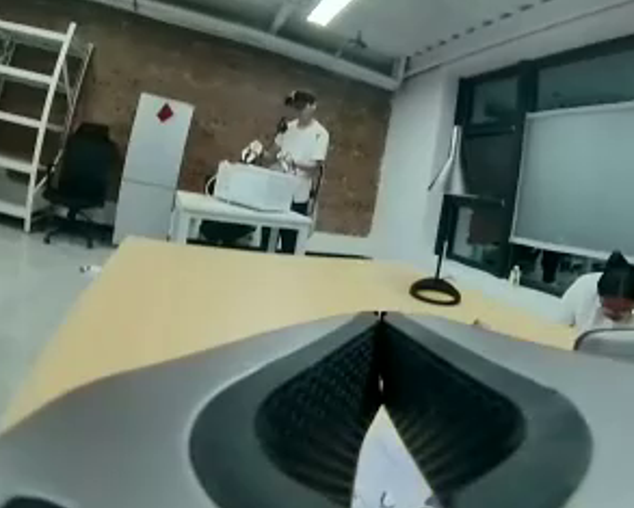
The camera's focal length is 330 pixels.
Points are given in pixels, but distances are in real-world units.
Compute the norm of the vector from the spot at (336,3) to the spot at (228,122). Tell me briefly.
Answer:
Somewhere around 1.92 meters.
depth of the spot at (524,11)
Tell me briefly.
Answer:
The camera is 1.89 meters from the spot at (524,11).
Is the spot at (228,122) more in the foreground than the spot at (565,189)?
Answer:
no
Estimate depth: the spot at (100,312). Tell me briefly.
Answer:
Looks like 0.50 meters.
